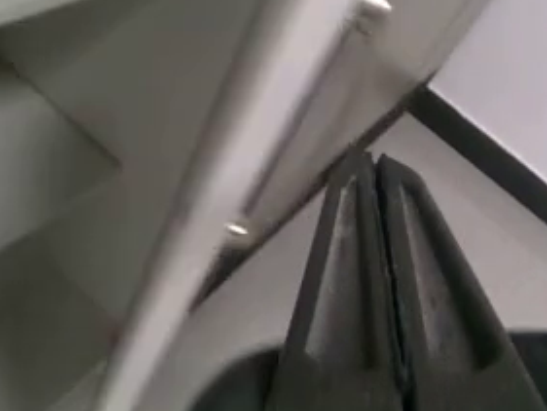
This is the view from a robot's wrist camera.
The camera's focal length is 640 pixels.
### Is the distance from the camera to the point at column 199, row 8 greater than the distance to the point at column 34, row 94? True or false?
False.

### Checking: how far is the point at column 145, row 135 from my camera right now? Reply in plain English.
The distance from the camera to the point at column 145, row 135 is 33.4 centimeters.

### Depth estimate for the point at column 10, row 211, please. Reply in plain English.
The distance from the camera to the point at column 10, row 211 is 30.9 centimeters.

### Distance of the point at column 82, row 14 from the lens? Reply in plain English.
The point at column 82, row 14 lies at roughly 31.5 centimeters from the camera.

### From where this photo was taken, how far away is the point at column 37, row 43? Reply in plain English.
In this image, the depth of the point at column 37, row 43 is roughly 34.0 centimeters.

### Report the point-to-point distance between the point at column 145, row 135 and the point at column 199, row 8. Reply in plain English.
Taking depth into account, the point at column 145, row 135 and the point at column 199, row 8 are 8.3 centimeters apart.

